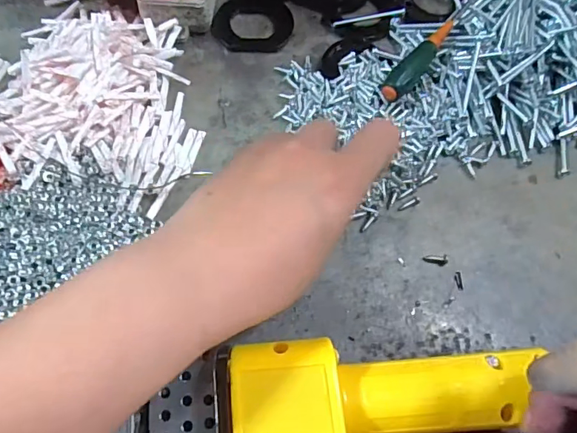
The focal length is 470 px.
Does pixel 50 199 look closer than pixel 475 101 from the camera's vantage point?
Yes

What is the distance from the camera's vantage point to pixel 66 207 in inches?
10.87

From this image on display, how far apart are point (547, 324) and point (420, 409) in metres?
0.12

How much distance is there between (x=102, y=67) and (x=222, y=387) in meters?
0.22

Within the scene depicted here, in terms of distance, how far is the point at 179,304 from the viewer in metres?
0.18

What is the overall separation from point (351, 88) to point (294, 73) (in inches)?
1.65

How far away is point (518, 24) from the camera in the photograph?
342 millimetres

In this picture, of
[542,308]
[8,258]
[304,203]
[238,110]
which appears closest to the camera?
[304,203]

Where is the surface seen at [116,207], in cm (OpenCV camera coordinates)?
(-10.6, -0.6, 28.2)

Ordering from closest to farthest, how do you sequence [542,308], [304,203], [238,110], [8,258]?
[304,203] < [8,258] < [542,308] < [238,110]

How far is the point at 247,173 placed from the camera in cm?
21.1

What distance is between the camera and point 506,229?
0.31 m

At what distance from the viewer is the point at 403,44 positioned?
0.36 meters

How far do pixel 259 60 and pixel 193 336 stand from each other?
23.2 centimetres

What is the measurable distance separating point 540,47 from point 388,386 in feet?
0.84

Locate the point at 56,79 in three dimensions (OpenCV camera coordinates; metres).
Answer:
(-0.150, -0.088, 0.290)

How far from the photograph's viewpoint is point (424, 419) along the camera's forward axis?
21.2 centimetres

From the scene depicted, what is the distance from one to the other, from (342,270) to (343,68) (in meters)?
0.15

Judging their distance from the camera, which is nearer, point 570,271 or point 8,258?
point 8,258

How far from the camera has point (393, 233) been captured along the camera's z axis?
299mm

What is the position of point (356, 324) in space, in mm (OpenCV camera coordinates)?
(38, 61, 273)

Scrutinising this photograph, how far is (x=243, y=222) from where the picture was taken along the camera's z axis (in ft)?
0.65
